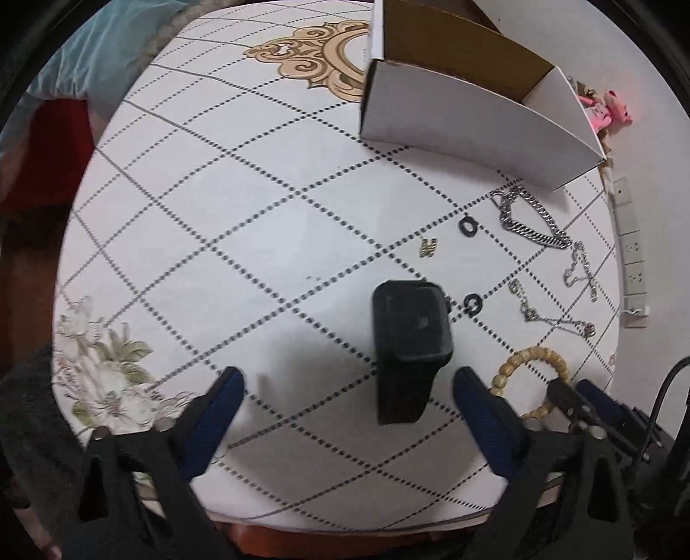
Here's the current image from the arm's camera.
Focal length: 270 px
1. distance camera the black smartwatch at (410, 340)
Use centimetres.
~10.2cm
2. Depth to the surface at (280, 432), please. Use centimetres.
~13.9cm
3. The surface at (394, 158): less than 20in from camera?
Yes
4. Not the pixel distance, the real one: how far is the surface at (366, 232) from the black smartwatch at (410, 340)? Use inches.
~3.0in
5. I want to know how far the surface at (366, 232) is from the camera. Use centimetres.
~15.4cm
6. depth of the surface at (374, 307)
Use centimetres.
~11.2cm
